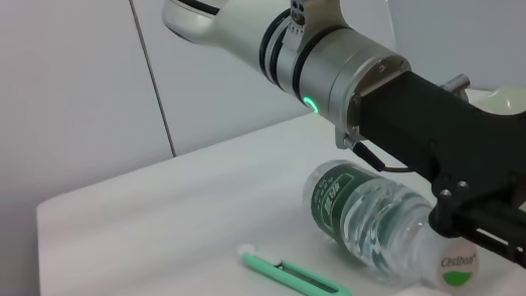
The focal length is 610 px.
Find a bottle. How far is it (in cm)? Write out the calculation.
Position in the image: (374, 215)
Edges: (366, 263), (417, 195)
Size in the image = √((417 - 366)² + (263 - 195)²) = 85 px
Actual size ≈ 5.7 cm
Depth = focal length · actual size / size in the image = 610 · 5.7 / 85 = 40.9 cm
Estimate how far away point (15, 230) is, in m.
0.818
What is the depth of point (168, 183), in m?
0.760
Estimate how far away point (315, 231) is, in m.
0.522
